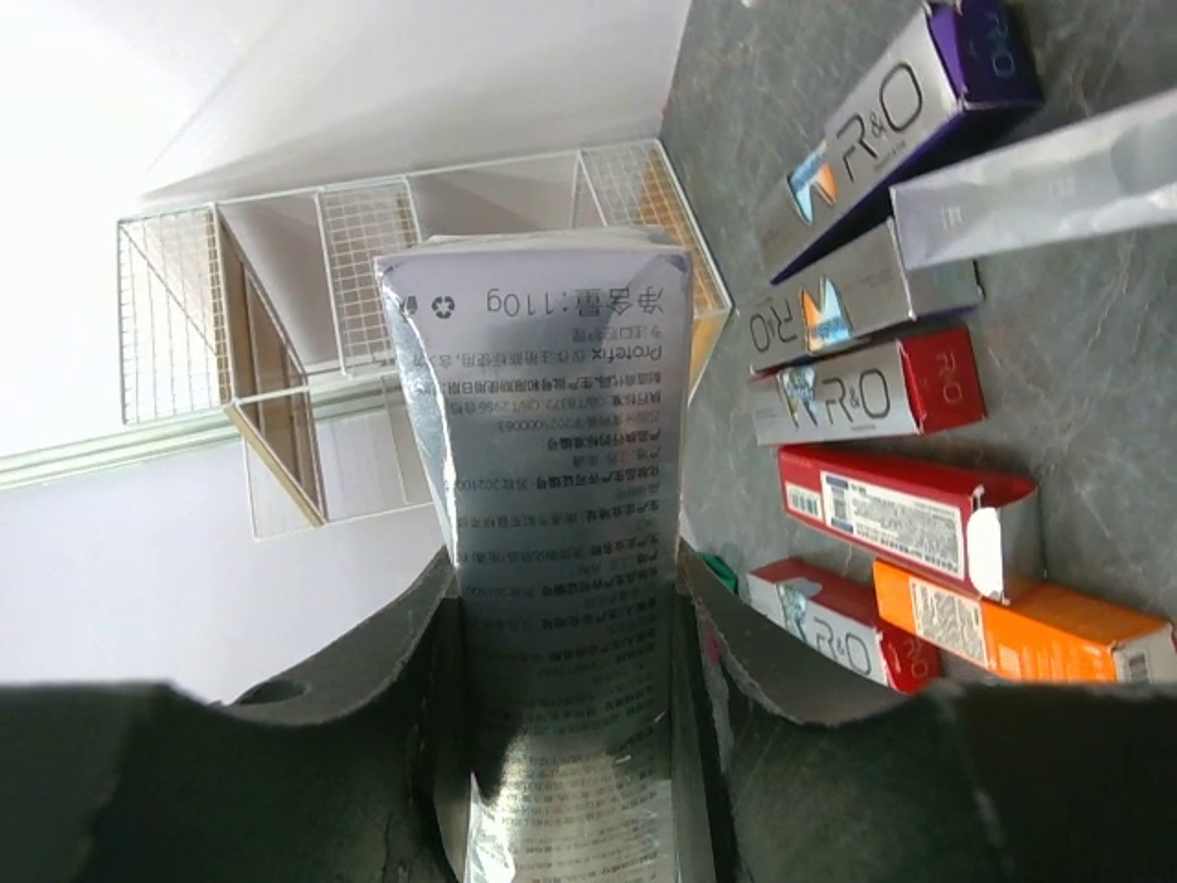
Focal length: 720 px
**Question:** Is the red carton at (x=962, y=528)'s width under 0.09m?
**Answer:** Yep.

